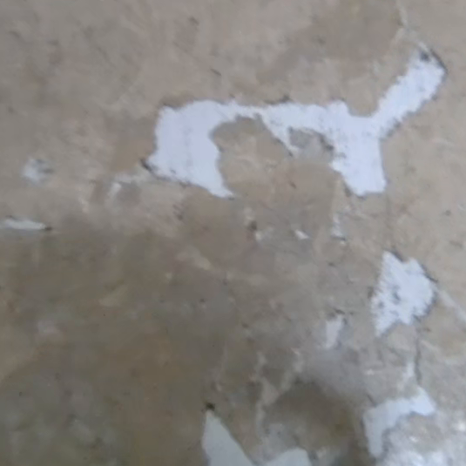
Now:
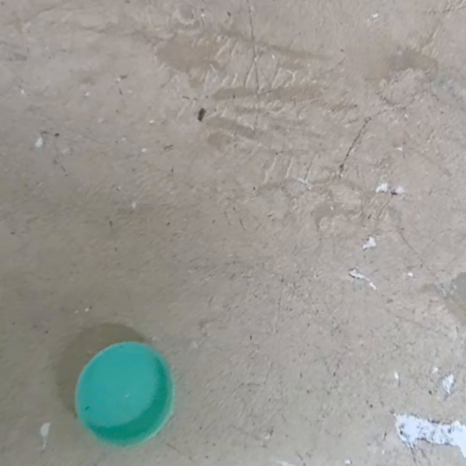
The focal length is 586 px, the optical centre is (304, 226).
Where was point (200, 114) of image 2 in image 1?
out of view
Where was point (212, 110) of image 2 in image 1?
out of view
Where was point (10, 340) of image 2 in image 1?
out of view
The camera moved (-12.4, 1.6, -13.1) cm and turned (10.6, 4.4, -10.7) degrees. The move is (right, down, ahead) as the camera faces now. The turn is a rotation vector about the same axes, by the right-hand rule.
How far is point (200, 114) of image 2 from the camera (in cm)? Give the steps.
Same point in image 1: out of view, so can't triangulate
Depth by eye ≈ 19.1 cm
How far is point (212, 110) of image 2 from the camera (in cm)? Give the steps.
Same point in image 1: out of view, so can't triangulate
Depth by eye ≈ 19.3 cm
